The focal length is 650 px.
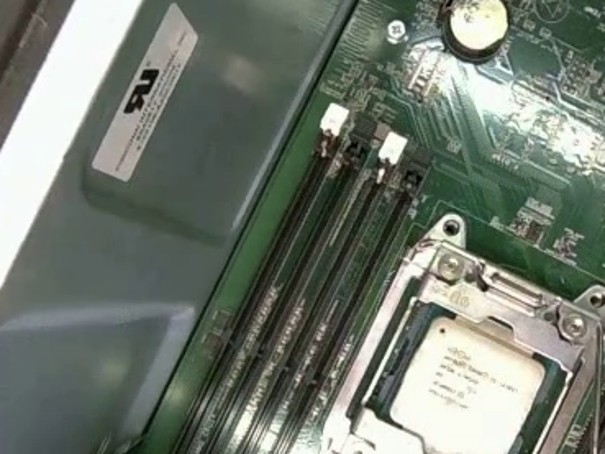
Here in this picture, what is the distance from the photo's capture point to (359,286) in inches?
8.53

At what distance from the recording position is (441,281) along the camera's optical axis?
0.211 meters

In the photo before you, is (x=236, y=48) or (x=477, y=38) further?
(x=477, y=38)

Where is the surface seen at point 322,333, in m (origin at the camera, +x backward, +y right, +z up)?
(-0.218, 0.007, -0.036)

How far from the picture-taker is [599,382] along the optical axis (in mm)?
207

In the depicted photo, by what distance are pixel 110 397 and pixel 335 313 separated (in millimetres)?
76

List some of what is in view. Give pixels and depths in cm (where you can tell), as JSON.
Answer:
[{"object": "cpu cover", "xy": [517, 310], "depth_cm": 20.8}, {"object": "thin wire locking lever", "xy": [594, 430]}]

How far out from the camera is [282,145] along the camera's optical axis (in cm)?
22.6

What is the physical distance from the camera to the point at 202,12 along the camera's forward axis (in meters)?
0.123

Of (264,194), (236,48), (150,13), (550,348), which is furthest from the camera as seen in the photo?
(264,194)

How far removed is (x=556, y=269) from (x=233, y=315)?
111 millimetres

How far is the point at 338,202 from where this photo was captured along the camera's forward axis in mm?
220

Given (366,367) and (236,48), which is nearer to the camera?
(236,48)

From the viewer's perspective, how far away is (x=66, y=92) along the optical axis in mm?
77

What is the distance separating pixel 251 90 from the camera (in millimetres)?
171

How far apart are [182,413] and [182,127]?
0.118 meters

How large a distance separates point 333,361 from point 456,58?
11.2 centimetres

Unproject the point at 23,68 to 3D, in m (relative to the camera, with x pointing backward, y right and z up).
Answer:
(-0.077, -0.030, 0.017)
